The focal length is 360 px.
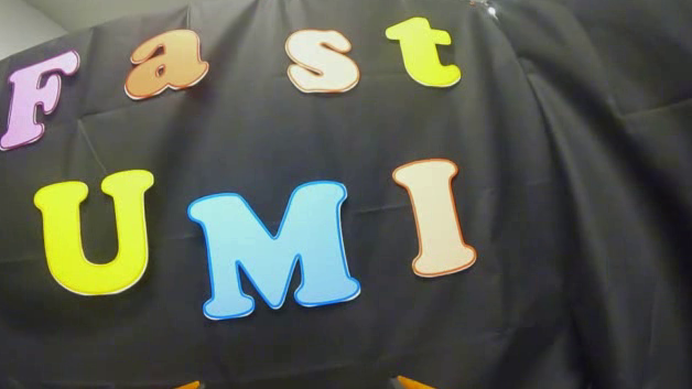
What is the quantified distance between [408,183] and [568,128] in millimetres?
515

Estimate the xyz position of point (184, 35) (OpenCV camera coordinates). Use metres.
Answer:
(-0.421, -0.520, 0.826)

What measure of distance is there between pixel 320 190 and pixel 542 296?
0.643 meters

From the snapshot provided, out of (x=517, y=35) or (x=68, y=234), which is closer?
(x=68, y=234)

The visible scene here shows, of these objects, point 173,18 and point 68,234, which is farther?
point 173,18

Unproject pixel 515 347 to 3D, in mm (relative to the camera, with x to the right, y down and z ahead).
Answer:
(448, 416, 753)

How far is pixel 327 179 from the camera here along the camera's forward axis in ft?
2.641

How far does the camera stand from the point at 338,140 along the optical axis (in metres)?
0.838

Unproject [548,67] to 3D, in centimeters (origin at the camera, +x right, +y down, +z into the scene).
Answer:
(61.9, -44.7, 87.9)

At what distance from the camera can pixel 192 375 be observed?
2.072ft

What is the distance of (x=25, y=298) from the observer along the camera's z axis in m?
0.562

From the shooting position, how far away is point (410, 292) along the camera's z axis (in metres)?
0.769

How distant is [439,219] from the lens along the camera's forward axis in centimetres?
82.4

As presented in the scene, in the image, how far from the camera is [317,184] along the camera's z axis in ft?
2.611

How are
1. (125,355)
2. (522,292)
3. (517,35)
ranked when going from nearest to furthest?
(125,355) → (522,292) → (517,35)

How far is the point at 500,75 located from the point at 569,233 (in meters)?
0.551

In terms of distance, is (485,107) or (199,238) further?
(485,107)

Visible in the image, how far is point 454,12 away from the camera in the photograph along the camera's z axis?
105.7 cm

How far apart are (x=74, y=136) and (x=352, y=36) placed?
80.8 cm

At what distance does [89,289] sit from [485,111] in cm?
113.0

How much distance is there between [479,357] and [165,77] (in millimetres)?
1112

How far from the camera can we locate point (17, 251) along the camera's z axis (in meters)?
0.579

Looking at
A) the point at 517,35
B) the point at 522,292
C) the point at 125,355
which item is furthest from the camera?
the point at 517,35
